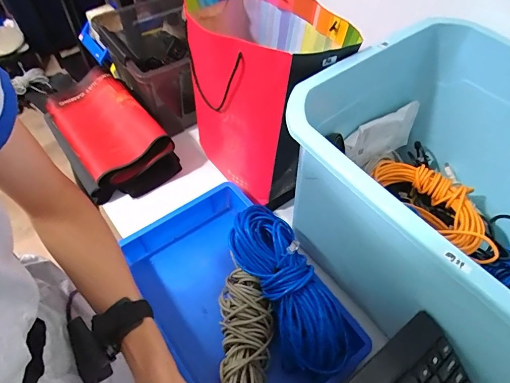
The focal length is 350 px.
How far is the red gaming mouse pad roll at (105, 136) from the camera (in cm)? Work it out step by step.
Opposite edges: (77, 83), (146, 194)
True size: about 31.4 cm
Size in pixels = sqrt((146 - 77)^2 + (194 - 83)^2) = 131 px
Distance from the camera = focal length * true size / size in pixels = 350 * 31.4 / 131 = 83.9 cm
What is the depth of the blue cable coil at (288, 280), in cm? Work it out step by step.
Opposite edges: (248, 207), (333, 374)
True size: about 33.3 cm
Size in pixels = sqrt((333 - 248)^2 + (374 - 207)^2) = 187 px
Distance from the camera = focal length * true size / size in pixels = 350 * 33.3 / 187 = 62.3 cm
